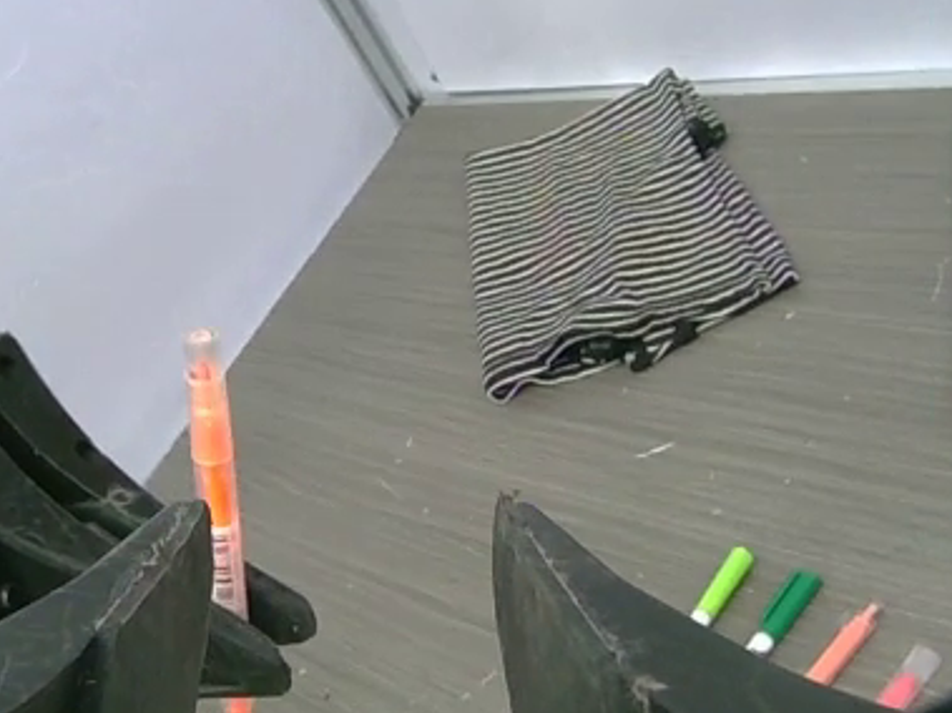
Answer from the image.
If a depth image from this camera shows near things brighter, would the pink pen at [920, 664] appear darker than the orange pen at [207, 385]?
Yes.
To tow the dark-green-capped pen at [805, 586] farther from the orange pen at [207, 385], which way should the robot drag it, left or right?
Right.
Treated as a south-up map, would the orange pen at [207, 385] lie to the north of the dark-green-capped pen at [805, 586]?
No.
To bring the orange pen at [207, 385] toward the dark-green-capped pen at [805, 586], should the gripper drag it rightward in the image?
Yes.
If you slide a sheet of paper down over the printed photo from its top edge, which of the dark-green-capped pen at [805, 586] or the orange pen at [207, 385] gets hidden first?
The orange pen.
